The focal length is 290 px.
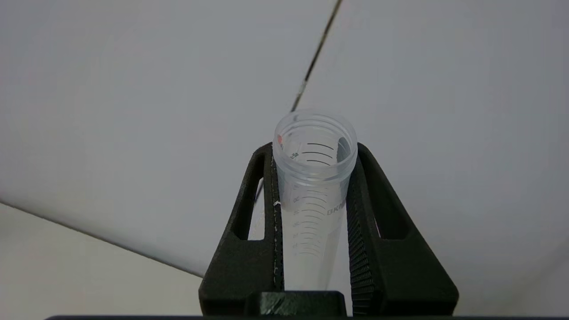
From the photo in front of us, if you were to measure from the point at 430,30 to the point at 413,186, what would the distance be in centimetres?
17.8

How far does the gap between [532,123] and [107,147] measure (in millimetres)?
513

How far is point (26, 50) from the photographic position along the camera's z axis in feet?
1.108

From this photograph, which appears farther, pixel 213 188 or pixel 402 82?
pixel 213 188

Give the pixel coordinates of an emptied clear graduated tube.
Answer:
(313,186)

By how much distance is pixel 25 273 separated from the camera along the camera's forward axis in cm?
37.2

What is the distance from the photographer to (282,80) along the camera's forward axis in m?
0.318

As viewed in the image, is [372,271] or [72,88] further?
[72,88]

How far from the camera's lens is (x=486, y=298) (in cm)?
43.8

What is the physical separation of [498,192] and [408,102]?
16.8 cm

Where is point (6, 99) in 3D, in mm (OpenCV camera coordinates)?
(-363, -83, 372)

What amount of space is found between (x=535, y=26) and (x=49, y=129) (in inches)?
22.44

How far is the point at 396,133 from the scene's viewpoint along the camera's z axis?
332 mm

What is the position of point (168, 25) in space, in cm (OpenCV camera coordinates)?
(-12.6, -14.8, 30.6)

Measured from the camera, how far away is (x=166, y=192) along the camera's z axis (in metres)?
0.409

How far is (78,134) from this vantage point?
38.2 centimetres

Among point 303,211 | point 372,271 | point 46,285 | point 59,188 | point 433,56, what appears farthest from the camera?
point 59,188

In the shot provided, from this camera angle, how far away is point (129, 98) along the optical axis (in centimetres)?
35.0
